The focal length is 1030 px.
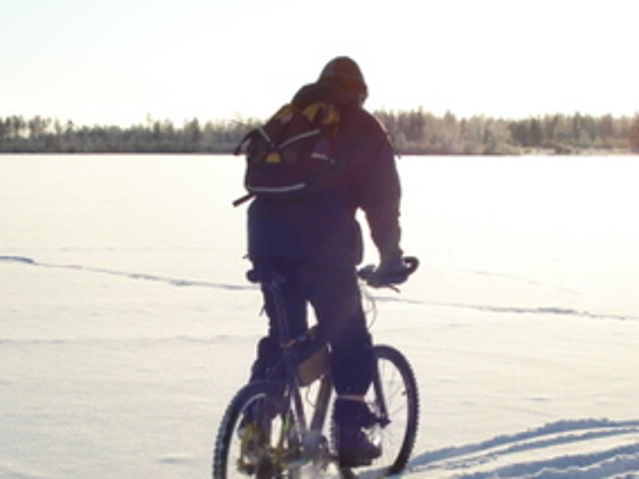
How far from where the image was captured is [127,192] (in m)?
25.2

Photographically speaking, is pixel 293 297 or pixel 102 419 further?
pixel 102 419

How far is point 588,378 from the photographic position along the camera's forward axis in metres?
6.30

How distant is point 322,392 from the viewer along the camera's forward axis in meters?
4.06

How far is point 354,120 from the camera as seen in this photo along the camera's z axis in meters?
3.73

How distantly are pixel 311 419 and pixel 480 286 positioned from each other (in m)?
7.07

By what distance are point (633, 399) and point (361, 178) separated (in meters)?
2.79

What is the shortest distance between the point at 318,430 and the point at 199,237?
38.8ft

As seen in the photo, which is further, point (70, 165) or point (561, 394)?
point (70, 165)

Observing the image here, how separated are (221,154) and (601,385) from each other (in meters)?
45.0

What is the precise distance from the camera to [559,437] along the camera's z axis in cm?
496

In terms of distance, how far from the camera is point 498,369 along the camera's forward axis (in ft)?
21.5

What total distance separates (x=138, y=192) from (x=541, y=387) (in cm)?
2015

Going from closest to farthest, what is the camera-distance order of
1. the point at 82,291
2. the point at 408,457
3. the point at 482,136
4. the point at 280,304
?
the point at 280,304
the point at 408,457
the point at 82,291
the point at 482,136

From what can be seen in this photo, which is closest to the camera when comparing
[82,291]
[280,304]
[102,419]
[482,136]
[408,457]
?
[280,304]

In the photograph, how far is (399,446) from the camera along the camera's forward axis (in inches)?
177

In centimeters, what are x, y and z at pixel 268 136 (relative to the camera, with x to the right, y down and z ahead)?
(-18, -36, 366)

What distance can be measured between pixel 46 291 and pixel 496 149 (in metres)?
43.0

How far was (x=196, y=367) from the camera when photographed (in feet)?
21.6

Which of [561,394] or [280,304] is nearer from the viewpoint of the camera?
[280,304]

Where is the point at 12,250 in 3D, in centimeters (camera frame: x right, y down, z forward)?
(-397, 15, 1327)

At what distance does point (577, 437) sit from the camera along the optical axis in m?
4.96

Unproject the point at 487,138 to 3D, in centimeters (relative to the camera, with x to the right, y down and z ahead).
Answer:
(861, -516, 5380)
